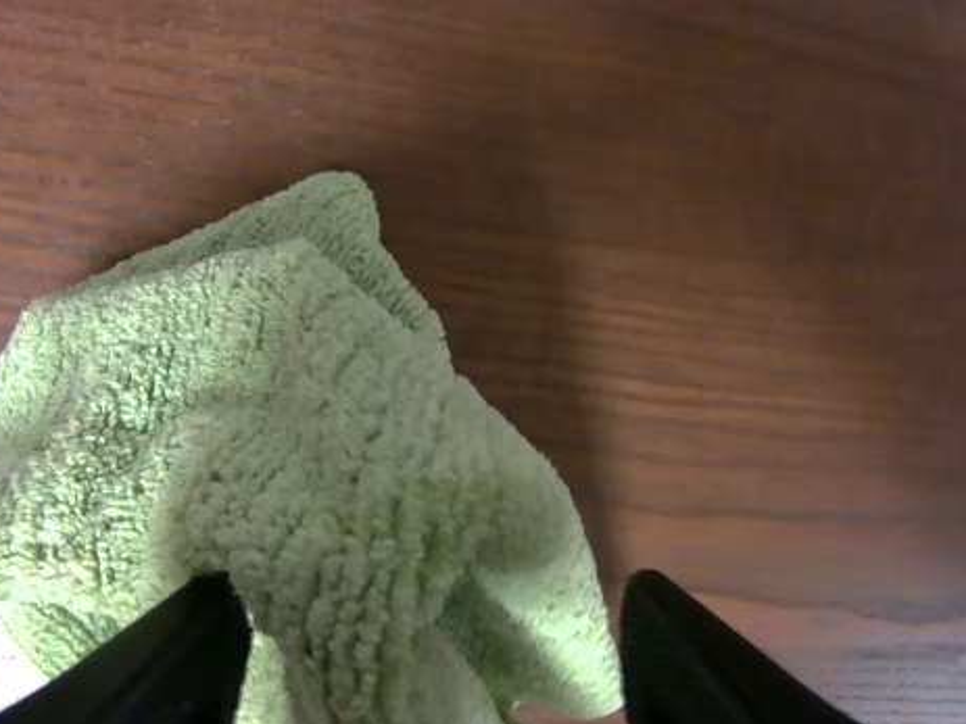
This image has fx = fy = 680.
<question>Before approaching the cloth seen at column 382, row 560, how far must I move horizontally and vertically to be lined up?</question>
<answer>Left 0.3 inches / up 0.2 inches.</answer>
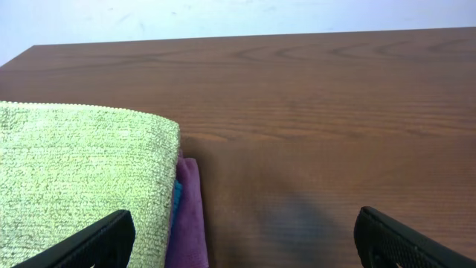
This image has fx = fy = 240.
<question>Before approaching the purple cloth seen at column 186, row 256, how far must I move horizontally and vertically to be lined up?</question>
<answer>Left 1.7 inches / down 4.2 inches.</answer>
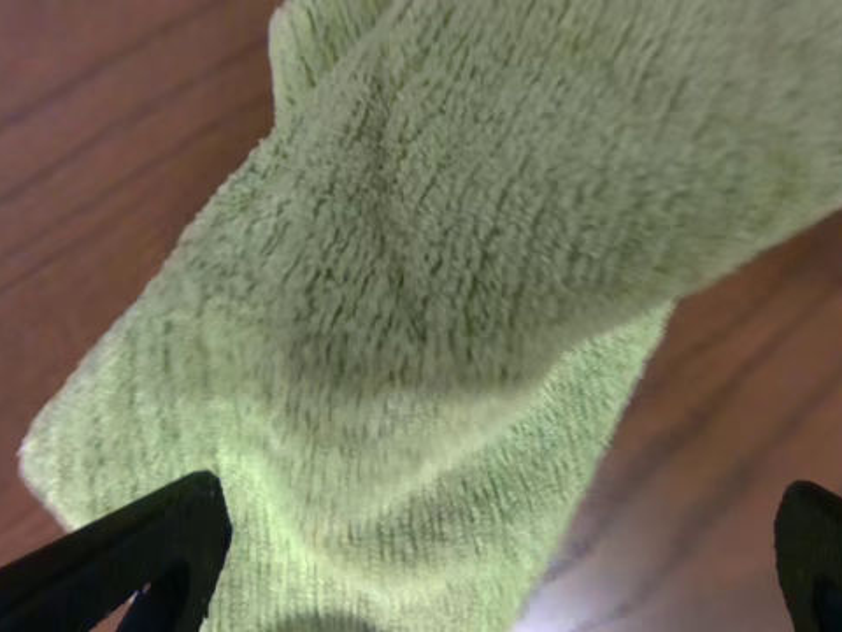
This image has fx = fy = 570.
<question>Before approaching the cloth seen at column 530, row 164, how far must I move horizontally and vertically to be lined up?</question>
<answer>Right 0.2 inches / up 2.1 inches.</answer>
